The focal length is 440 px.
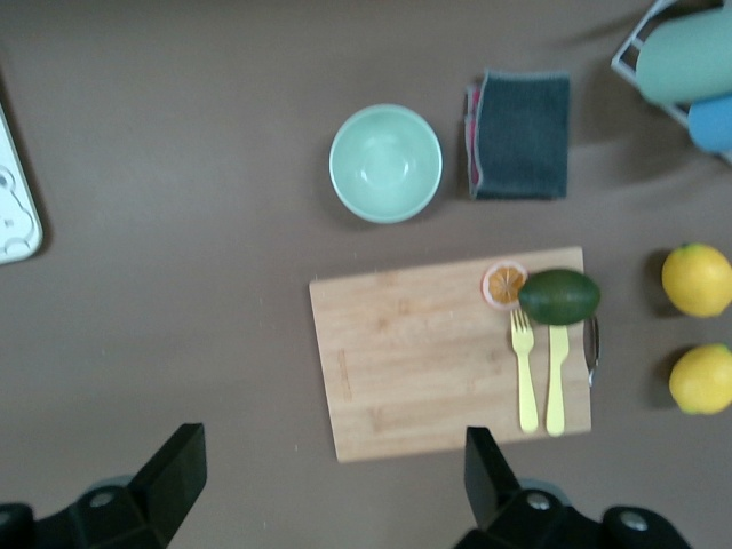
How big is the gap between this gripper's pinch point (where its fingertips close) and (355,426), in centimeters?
42.4

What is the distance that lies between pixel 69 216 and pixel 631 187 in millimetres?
683

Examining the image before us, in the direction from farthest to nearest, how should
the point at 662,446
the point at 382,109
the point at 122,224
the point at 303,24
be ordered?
1. the point at 662,446
2. the point at 122,224
3. the point at 303,24
4. the point at 382,109

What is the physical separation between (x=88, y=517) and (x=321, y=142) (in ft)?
1.552

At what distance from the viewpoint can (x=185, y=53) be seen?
1.663ft

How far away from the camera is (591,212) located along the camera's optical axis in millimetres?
530

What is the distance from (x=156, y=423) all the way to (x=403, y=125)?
49.0 centimetres

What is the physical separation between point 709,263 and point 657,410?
0.671 feet

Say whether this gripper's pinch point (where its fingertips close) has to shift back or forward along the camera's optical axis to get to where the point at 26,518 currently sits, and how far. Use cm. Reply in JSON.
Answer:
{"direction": "back", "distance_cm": 5.9}

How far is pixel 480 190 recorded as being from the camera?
494 millimetres

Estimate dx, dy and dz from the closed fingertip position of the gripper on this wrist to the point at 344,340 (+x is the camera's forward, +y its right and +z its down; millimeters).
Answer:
(383, -19, 19)

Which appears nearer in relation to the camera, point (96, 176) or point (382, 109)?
point (382, 109)

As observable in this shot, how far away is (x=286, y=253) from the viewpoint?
21.38 inches

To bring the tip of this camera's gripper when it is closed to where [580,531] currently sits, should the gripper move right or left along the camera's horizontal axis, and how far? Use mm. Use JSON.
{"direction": "right", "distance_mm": 59}

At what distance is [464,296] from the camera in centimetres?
53.7

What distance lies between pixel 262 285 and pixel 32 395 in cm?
34.3

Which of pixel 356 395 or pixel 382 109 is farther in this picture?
pixel 356 395

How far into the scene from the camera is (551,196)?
1.669 feet

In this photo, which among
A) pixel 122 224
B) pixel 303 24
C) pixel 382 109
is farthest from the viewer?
pixel 122 224

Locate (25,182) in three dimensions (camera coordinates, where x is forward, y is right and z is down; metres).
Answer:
(0.527, -0.413, -0.113)

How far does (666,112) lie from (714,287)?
0.208 meters

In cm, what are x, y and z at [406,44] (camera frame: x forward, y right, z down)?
(50.3, 4.3, -26.6)

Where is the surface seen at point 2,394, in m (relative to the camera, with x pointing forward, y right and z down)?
(0.575, -0.480, 0.154)

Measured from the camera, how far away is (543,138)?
0.499 m

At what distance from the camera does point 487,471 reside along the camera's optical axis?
11.9 centimetres

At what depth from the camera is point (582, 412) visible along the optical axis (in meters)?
0.562
